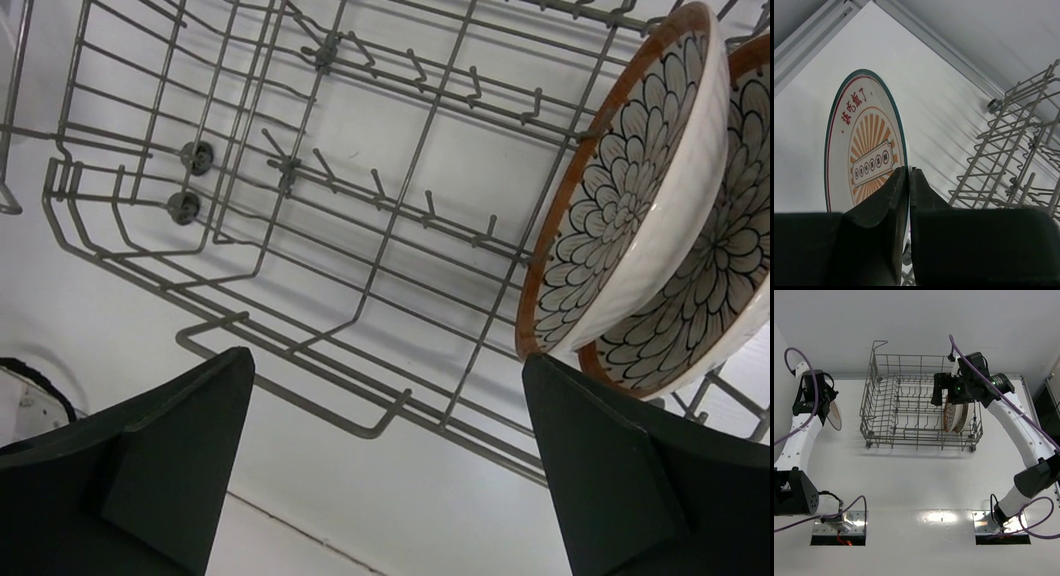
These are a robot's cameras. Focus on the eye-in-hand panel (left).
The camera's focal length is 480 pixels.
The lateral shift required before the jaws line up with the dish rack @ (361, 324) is 0.026 meters left.
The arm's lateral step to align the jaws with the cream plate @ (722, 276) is 0.179 meters right.
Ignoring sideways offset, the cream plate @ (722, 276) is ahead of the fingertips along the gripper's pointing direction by 0.088 meters.
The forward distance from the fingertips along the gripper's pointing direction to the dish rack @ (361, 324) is 0.195 meters.
